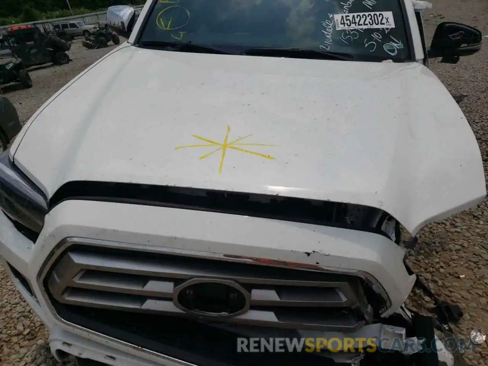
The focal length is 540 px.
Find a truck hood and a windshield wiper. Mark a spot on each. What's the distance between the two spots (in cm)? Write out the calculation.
Truck hood: at (260, 132), depth: about 173.6 cm
Windshield wiper: at (297, 53), depth: about 226.1 cm
Difference across the image: about 41.8 cm
Depth difference = 226.1 - 173.6 = 52.5 cm
Distance = sqrt(difference across the image^2 + depth difference^2) = sqrt(41.8^2 + 52.5^2) = 67.1 cm
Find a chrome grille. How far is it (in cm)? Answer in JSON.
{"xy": [174, 271], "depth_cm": 149.9}
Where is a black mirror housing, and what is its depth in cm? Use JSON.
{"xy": [454, 42], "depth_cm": 253.5}
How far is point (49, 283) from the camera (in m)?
1.60
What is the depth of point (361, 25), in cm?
232.9
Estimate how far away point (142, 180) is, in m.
1.55
